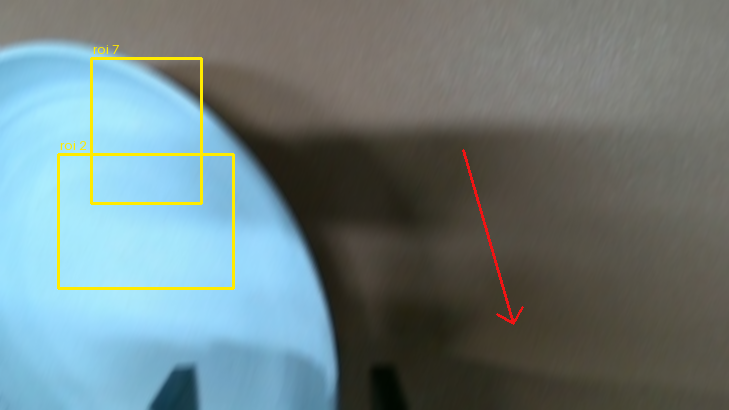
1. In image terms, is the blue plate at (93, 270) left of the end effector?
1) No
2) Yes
2) Yes
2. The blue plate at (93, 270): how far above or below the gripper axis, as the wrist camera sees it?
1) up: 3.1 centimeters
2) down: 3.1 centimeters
1) up: 3.1 centimeters
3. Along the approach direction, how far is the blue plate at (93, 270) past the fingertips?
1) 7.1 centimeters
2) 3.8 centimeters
2) 3.8 centimeters
